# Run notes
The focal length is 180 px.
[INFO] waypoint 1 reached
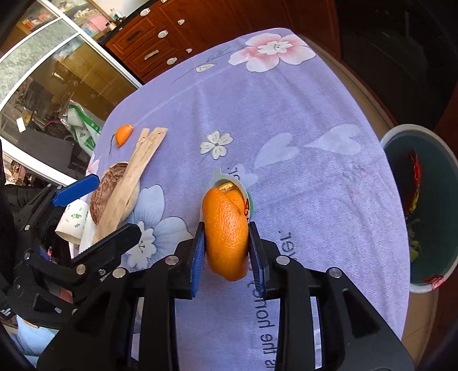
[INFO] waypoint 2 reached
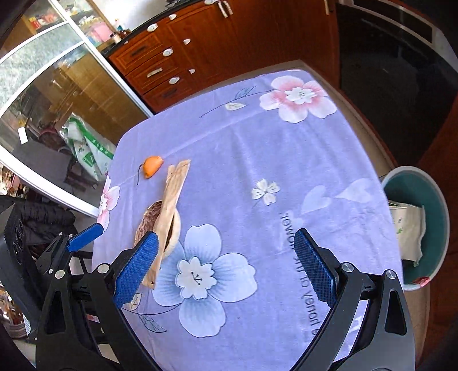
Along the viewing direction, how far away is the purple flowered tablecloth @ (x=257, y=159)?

About 0.271 metres

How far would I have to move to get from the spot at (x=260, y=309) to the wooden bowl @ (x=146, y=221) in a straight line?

About 0.226 metres

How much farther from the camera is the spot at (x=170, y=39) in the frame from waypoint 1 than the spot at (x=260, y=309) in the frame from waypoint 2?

0.662 metres

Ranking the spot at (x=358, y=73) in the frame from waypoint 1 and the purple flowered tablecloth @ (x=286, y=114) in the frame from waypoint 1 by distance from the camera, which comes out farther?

The spot at (x=358, y=73) in the frame from waypoint 1

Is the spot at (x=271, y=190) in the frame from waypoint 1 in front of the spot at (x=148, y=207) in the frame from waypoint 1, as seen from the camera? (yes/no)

Yes

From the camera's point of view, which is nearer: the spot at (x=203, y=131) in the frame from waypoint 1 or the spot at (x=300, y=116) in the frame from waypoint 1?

The spot at (x=300, y=116) in the frame from waypoint 1

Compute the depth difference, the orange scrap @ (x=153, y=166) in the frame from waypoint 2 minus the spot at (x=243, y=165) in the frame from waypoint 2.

About 0.058 metres

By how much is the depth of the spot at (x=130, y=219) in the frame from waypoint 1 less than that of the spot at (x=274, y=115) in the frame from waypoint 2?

0.083 metres

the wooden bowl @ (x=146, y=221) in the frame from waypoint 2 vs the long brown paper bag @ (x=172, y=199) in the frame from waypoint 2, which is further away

The wooden bowl

